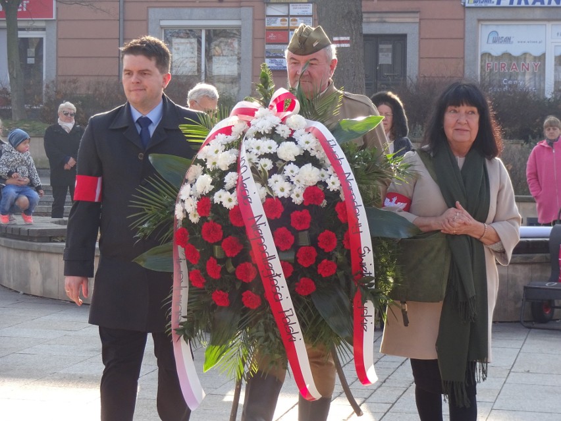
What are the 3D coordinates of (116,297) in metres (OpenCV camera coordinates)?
(-0.75, 0.40, 3.93)

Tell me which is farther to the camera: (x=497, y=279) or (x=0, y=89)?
(x=0, y=89)

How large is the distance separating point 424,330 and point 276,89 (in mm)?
1241

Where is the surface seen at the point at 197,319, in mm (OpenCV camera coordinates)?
(-308, 402, 3178)

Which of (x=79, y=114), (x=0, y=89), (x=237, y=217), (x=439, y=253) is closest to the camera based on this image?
(x=237, y=217)

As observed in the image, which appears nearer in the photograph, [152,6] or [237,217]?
[237,217]

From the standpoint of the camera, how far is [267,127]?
3.17 metres

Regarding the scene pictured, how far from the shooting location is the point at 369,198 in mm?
3297

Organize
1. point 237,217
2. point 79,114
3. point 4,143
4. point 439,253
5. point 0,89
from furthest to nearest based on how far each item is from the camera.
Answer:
1. point 0,89
2. point 79,114
3. point 4,143
4. point 439,253
5. point 237,217

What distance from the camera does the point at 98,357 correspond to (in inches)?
247

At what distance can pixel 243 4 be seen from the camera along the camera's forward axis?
22828 millimetres

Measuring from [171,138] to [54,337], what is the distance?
11.6 ft

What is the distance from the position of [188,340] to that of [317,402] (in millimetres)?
934

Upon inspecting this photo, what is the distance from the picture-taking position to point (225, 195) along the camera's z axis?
10.00 feet

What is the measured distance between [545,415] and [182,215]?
2698 mm

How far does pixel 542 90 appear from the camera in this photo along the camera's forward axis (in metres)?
21.9

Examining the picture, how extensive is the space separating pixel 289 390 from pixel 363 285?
245cm

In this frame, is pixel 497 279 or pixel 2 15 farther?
pixel 2 15

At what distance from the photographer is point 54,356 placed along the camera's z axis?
6285 millimetres

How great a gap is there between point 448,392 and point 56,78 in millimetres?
20231

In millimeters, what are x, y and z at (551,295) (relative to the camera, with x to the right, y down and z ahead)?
(2266, 710, 7191)

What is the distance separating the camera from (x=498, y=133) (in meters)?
3.94

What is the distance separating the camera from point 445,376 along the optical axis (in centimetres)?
368
